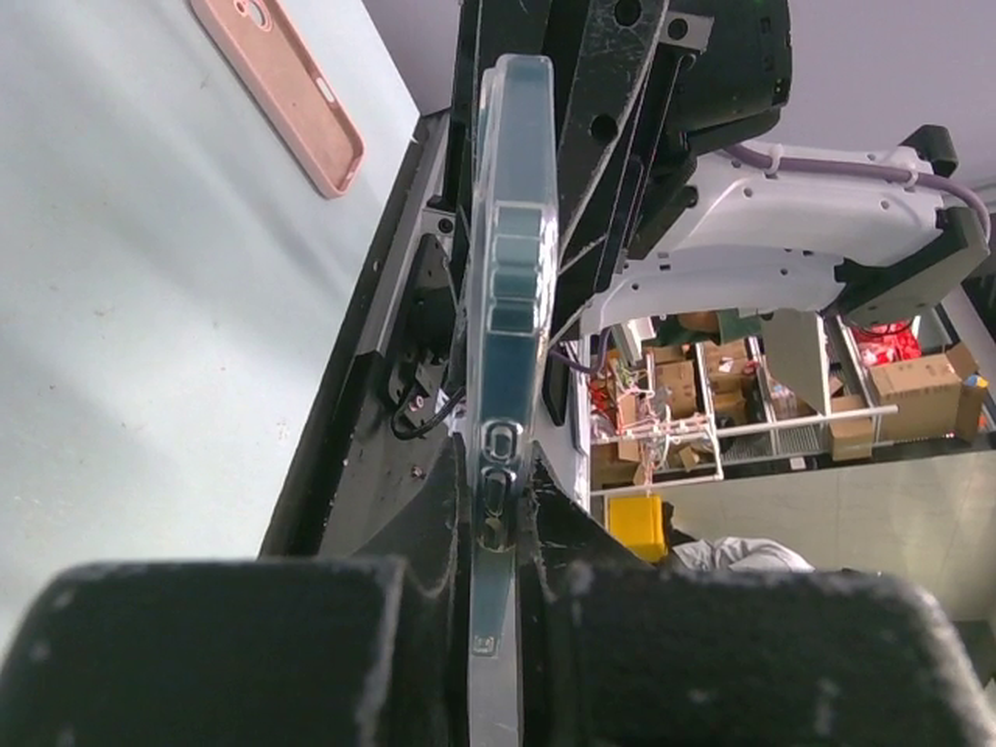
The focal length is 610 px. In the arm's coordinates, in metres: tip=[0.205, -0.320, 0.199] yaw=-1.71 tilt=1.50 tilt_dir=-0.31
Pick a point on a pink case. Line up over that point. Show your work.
Pink case: at (254, 35)
Spot straight below the gripper: (7, 535)
Gap right in the image ≈ 0.023 m
Gap up in the image ≈ 0.329 m
Image right, in the arm's axes = (cos(yaw), sin(yaw)) = (cos(-1.71), sin(-1.71)) = (-0.139, -0.990)
Image up, in the arm's axes = (-sin(yaw), cos(yaw)) = (0.990, -0.139)
Move = gap right × image right + gap up × image up = 0.023 × (-0.139, -0.990) + 0.329 × (0.990, -0.139) = (0.323, -0.069) m
New position = tip + move = (0.205, -0.320) + (0.323, -0.069) = (0.528, -0.389) m
Length of the move = √(0.323² + (-0.069)²) = 0.330 m
Lined up before moving (within 0.02 m)? 0.330 ≥ 0.02, so no
